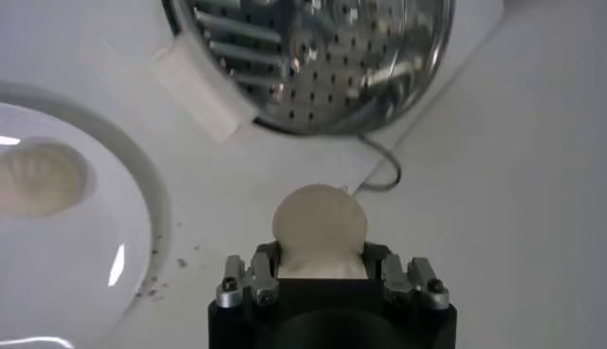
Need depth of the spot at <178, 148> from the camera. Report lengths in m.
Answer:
0.436 meters from the camera.
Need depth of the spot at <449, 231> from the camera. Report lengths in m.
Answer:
0.597 meters from the camera.
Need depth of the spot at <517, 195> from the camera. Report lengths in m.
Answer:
0.577 meters from the camera.
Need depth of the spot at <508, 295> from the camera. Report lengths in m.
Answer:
0.638 meters from the camera.
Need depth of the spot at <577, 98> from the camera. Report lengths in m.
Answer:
0.528 meters from the camera.
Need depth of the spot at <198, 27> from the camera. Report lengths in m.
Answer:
0.294 meters from the camera.
